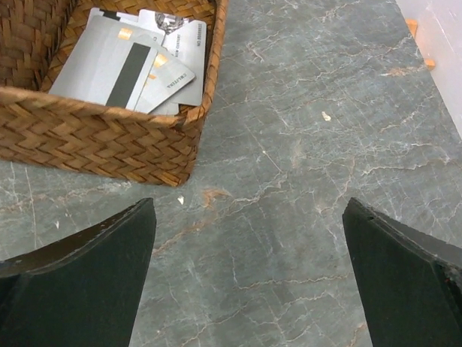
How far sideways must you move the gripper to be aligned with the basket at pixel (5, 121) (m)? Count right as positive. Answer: -0.11
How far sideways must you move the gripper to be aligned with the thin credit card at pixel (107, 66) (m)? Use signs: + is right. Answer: -0.10
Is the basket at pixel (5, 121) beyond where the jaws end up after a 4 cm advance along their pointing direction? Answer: no
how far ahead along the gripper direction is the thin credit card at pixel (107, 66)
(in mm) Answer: 117
